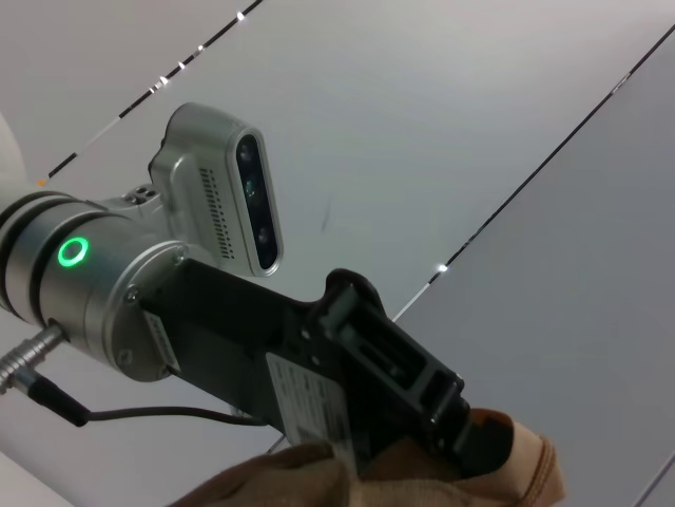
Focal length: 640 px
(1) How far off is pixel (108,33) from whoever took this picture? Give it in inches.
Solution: around 25.1 inches
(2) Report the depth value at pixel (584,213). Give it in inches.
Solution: around 28.4 inches
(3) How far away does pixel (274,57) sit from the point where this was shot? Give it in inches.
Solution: around 27.6 inches
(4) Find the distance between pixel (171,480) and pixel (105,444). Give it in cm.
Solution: around 7.5 centimetres
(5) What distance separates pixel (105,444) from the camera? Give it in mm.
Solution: around 641 millimetres
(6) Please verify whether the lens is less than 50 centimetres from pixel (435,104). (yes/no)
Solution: no
